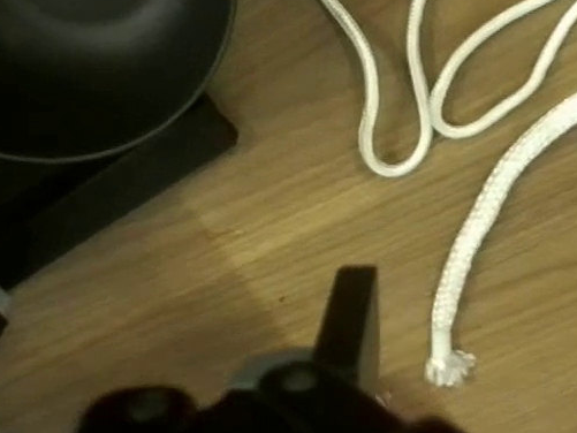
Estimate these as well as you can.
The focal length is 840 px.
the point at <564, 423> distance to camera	0.544 meters.
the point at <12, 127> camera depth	0.395 meters.
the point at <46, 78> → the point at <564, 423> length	0.377 meters.
